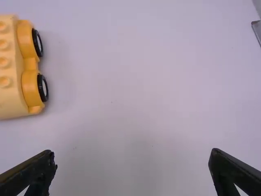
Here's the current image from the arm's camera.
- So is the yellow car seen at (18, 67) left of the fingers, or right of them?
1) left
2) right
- 1
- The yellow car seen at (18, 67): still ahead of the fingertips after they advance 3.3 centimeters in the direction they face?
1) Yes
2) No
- 1
